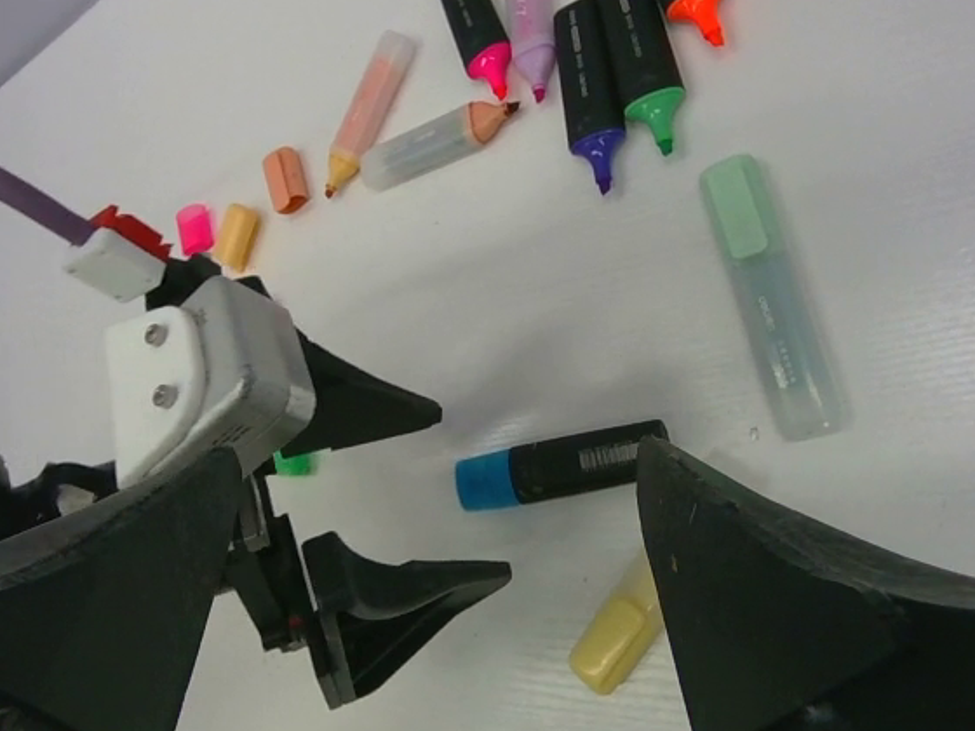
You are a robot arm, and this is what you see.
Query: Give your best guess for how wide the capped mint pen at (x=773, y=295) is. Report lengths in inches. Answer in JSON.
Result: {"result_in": 0.9}
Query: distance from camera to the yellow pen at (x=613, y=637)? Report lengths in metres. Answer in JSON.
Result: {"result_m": 0.290}
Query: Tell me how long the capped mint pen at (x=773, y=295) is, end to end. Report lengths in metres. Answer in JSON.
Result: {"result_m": 0.115}
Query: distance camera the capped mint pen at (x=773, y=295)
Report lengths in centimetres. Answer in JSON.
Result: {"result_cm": 26.9}
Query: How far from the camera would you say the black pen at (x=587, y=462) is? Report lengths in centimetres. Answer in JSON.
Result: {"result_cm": 30.5}
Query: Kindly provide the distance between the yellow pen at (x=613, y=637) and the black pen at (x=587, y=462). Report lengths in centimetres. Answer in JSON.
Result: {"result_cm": 7.5}
